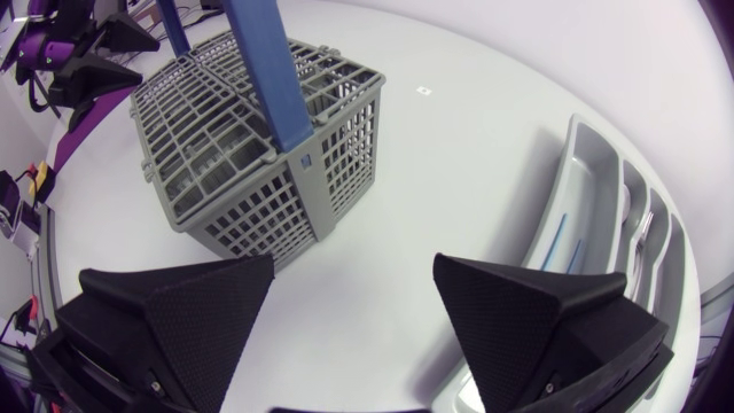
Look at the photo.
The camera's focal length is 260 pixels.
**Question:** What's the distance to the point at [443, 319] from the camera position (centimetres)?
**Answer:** Depth: 18.1 centimetres.

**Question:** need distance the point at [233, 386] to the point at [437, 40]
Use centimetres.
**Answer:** Close to 59.9 centimetres.

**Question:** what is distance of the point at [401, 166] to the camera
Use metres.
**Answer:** Approximately 0.263 metres.

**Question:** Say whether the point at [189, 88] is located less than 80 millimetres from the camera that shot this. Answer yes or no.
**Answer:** no

